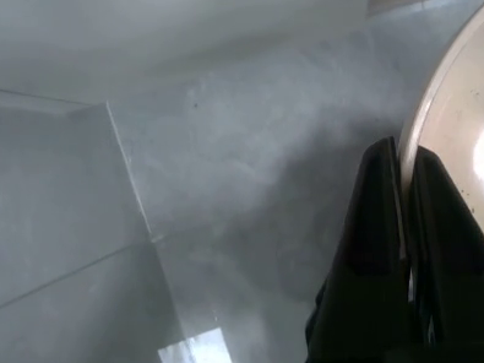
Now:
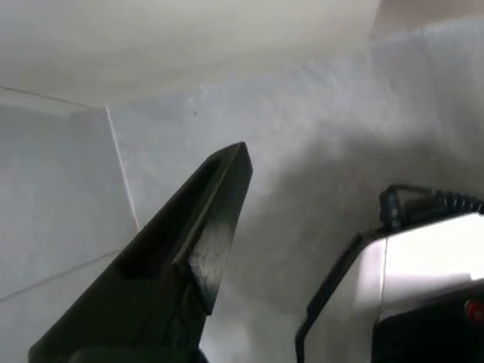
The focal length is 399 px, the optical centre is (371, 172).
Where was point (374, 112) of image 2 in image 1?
[377, 94]
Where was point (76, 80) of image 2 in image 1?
[66, 78]
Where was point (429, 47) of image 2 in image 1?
[432, 22]
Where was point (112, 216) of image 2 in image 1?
[118, 213]
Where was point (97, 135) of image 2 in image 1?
[98, 133]
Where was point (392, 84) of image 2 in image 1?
[395, 63]
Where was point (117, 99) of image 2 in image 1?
[113, 96]
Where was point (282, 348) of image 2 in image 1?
[297, 337]
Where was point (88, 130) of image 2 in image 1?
[89, 128]
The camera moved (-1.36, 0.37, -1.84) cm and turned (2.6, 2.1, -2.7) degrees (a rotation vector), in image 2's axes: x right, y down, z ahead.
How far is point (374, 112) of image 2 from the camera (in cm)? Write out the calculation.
Match in image 1: (377, 94)
Lens distortion: small
Without the rotation = (377, 94) rotated by (-2.6, -2.1, 2.7) degrees = (366, 113)
Shift in x = 366 − 374 = -8 px, too small to triangulate
Depth ≈ 72.7 cm
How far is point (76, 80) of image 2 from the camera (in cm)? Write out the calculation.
Match in image 1: (66, 78)
Lens distortion: small
Without the rotation = (66, 78) rotated by (-2.6, -2.1, 2.7) degrees = (50, 80)
Shift in x = 50 − 76 = -26 px
Pixels from centre = 50 − 371 = -321 px
Depth = (focal length × move right − pixels from centre × move ahead) ÷ shift = (399 × (-1.36) − (-321) × (-1.84)) ÷ (-26) = (-542.64 − 590.64) ÷ (-26) = -1133.28 ÷ (-26) = 43.6 cm
